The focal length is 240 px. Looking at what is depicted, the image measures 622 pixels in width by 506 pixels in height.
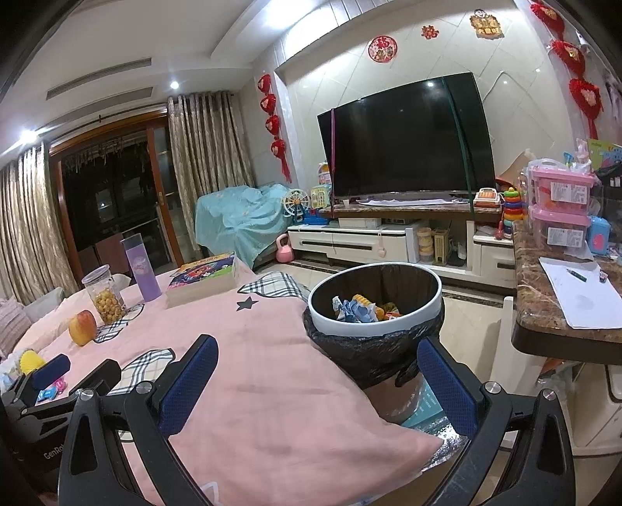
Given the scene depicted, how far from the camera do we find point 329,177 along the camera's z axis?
1.949 m

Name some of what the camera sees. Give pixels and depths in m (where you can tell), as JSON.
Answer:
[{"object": "pink-covered table", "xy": [264, 366], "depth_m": 0.273}, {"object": "white-rimmed trash bin", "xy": [376, 327], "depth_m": 0.256}, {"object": "marble counter", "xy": [544, 311]}]

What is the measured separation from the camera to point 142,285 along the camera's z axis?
542mm

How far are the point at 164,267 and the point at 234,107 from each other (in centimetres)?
247.8

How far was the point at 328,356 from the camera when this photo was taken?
0.274m

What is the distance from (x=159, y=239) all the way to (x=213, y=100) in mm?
2228

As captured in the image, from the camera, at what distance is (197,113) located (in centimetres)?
215.7

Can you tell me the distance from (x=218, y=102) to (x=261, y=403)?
3.248 metres

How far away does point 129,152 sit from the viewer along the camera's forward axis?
234.4 centimetres

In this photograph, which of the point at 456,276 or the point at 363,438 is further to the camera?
the point at 456,276

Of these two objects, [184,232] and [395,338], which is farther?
[184,232]

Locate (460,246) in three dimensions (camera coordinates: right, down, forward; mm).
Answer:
(837, -123, 1206)

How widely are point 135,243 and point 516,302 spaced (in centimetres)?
87.2

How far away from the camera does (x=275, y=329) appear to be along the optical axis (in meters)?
0.344

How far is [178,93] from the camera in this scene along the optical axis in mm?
1874

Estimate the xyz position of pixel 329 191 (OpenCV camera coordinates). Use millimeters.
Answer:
(110, -607, 1847)

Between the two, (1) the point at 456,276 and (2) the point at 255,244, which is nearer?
(1) the point at 456,276

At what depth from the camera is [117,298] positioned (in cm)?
47.8
